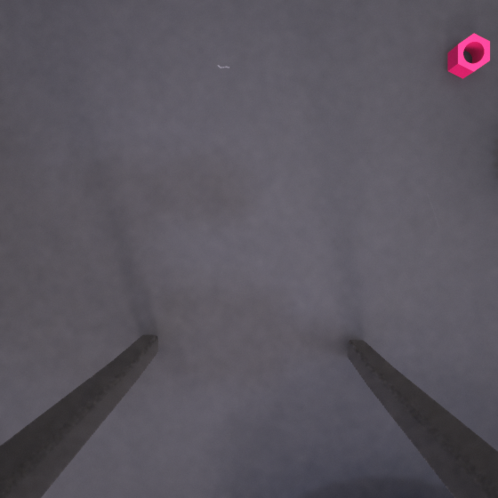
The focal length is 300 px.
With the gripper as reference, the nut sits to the right.
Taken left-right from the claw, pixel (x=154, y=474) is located 5 centimeters left.
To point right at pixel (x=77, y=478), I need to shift 9 centimeters left and 8 centimeters down.
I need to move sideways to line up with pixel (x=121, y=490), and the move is 7 centimeters left.
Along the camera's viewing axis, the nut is 13 centimeters out.
